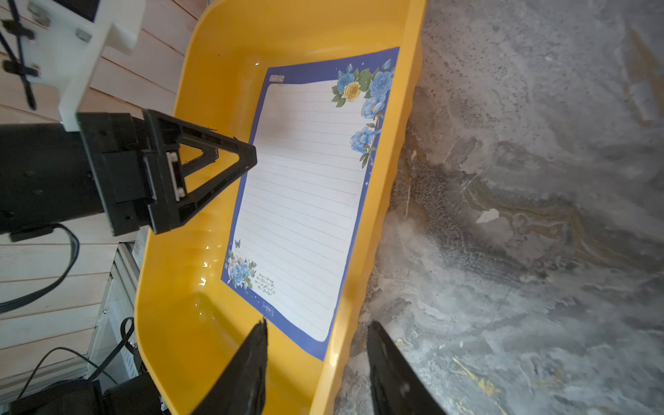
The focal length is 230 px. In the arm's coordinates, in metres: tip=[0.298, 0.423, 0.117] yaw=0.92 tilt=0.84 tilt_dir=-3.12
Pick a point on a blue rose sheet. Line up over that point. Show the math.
Blue rose sheet: pixel (321, 108)
Spot straight below the gripper: (357, 315)
Gap right in the image ≈ -0.059 m
Gap up in the image ≈ 0.155 m
Image right, in the arm's axes = (cos(yaw), sin(yaw)) = (cos(0.92), sin(0.92)) = (0.606, 0.796)
Image up, in the arm's axes = (-sin(yaw), cos(yaw)) = (-0.796, 0.606)
Move = gap right * image right + gap up * image up = -0.059 * (0.606, 0.796) + 0.155 * (-0.796, 0.606) = (-0.159, 0.047) m
Target = tip + move = (0.298, 0.423) + (-0.159, 0.047) = (0.139, 0.470) m
Distance to move = sqrt((-0.159)^2 + 0.047^2) = 0.166 m
Already lined up (within 0.02 m)? 0.166 >= 0.02, so no
